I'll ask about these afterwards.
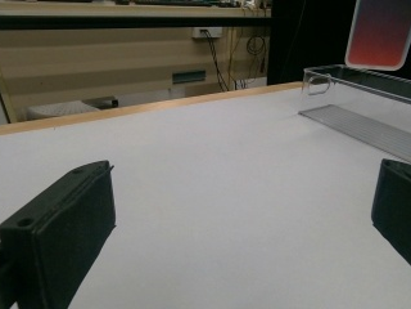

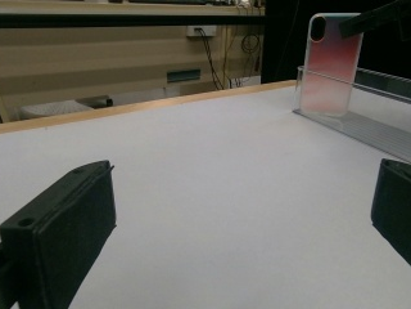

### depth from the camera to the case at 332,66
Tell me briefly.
Measured from the camera, the case at 332,66 is 40.9cm away.

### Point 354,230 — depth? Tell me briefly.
In camera coordinates, point 354,230 has a depth of 22.6cm.

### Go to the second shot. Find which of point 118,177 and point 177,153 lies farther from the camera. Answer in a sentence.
Depth comparison of point 118,177 and point 177,153: the farther is point 177,153.

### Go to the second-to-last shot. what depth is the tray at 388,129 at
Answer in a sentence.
The camera sees the tray at 388,129 at a depth of 38.1cm.

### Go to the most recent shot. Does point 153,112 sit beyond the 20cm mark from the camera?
yep

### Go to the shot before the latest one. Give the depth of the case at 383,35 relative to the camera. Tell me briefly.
The depth of the case at 383,35 is 35.7cm.

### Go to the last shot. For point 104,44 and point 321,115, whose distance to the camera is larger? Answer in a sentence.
Ranking point 104,44 and point 321,115 by depth, the farther comes out as point 104,44.

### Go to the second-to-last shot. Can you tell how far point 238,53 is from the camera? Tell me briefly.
The distance between the lens and point 238,53 is 162.0cm.

